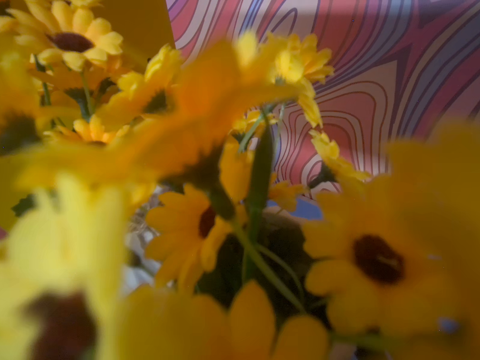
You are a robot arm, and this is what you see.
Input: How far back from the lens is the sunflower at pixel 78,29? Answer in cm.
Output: 11.4 centimeters
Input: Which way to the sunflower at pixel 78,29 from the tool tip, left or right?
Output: Left
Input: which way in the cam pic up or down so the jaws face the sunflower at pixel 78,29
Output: Up
